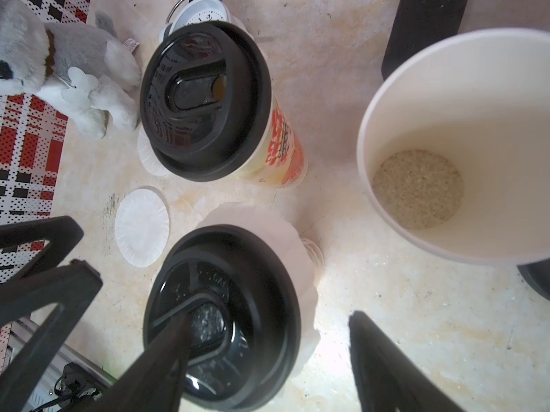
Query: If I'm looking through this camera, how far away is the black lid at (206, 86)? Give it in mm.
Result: 133
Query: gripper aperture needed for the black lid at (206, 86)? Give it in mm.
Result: 83
